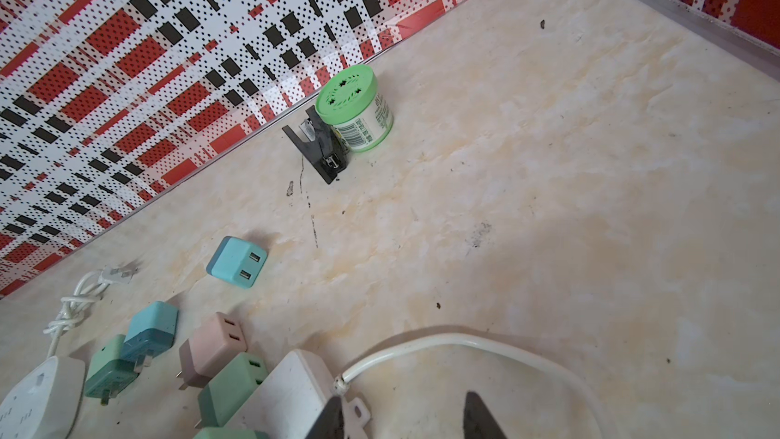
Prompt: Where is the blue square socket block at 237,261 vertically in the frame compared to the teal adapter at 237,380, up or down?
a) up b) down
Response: a

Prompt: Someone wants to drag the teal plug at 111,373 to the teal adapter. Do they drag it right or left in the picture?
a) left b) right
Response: b

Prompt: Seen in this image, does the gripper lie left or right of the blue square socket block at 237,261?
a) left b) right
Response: b

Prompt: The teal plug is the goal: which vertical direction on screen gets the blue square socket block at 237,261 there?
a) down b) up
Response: a

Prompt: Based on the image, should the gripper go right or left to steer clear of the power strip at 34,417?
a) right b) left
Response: a

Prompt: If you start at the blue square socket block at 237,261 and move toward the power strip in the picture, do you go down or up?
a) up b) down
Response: b

